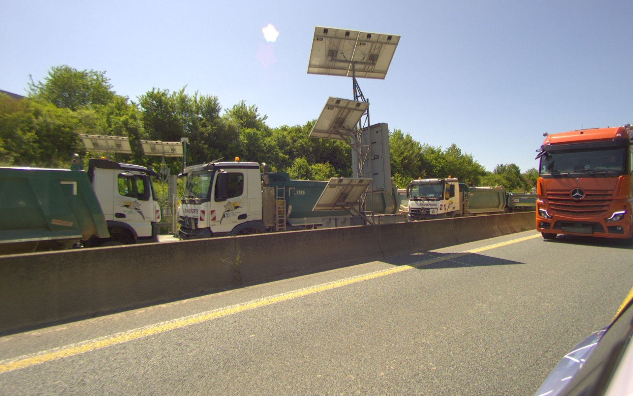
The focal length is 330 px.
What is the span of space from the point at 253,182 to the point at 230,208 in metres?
1.07

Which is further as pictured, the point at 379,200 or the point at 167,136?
the point at 167,136

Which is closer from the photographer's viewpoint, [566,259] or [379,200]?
[566,259]

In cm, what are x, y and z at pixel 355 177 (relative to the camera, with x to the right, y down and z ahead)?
(144, -55, 1089)

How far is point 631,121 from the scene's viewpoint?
10.1 m

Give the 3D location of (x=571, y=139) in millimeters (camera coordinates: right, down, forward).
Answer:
(8683, -1752, 10967)

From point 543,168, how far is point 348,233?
8504 millimetres

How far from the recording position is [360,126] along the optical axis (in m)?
10.5

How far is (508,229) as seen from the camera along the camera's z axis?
13840mm

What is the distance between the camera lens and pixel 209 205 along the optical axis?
923 cm

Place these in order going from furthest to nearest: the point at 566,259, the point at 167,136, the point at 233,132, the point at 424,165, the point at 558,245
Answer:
the point at 424,165
the point at 233,132
the point at 167,136
the point at 558,245
the point at 566,259

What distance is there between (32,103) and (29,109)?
1.34 m

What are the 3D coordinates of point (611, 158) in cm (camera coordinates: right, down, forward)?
(1017, -116, 1113)

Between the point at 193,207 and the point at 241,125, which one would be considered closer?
the point at 193,207

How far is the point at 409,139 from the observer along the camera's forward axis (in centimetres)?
6283

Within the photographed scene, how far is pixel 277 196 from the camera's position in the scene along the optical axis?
34.4 feet

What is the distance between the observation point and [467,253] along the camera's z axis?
8.51 meters

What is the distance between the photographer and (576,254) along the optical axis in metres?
8.39

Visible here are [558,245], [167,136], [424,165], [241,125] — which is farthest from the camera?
[424,165]

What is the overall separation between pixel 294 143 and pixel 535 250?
3505cm

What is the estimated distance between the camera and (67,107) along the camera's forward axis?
1464 inches

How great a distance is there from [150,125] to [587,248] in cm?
3529

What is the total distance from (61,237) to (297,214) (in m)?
6.44
